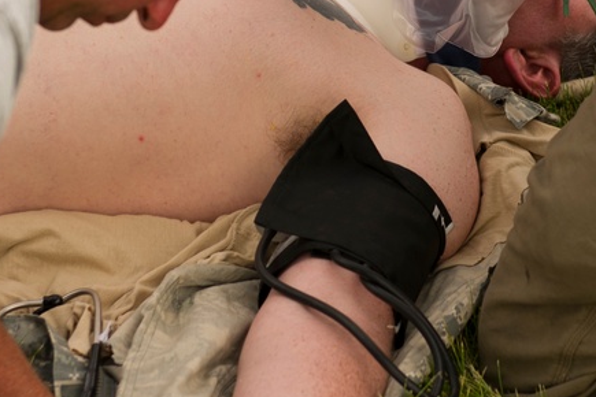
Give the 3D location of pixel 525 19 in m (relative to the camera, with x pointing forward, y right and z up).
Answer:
(3.10, 0.51, 0.40)

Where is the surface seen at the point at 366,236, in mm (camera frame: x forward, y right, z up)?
(2251, 111, -60)

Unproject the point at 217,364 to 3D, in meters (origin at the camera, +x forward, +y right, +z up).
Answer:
(2.24, -0.13, -0.26)

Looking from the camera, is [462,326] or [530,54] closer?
[462,326]

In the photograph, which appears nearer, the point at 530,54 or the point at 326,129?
the point at 326,129

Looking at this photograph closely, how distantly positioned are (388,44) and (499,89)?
0.25 meters

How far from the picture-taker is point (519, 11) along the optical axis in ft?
10.1

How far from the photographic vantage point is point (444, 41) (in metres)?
3.03

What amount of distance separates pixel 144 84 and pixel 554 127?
0.93 m

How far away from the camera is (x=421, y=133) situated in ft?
8.25

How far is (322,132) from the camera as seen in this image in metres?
2.38

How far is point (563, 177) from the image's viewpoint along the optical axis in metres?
2.10

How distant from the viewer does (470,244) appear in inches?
101

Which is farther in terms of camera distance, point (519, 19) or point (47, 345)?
point (519, 19)

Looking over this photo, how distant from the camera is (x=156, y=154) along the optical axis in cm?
239

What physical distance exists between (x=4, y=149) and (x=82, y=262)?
230mm

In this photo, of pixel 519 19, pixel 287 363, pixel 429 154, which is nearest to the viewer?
pixel 287 363

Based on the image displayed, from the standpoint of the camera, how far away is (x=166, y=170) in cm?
242

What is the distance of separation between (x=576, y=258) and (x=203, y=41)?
764mm

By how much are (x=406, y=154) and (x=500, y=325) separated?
36cm

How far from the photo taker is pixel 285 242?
2.29 m

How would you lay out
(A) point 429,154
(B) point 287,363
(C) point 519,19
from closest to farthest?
(B) point 287,363 → (A) point 429,154 → (C) point 519,19

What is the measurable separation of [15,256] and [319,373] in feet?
1.95
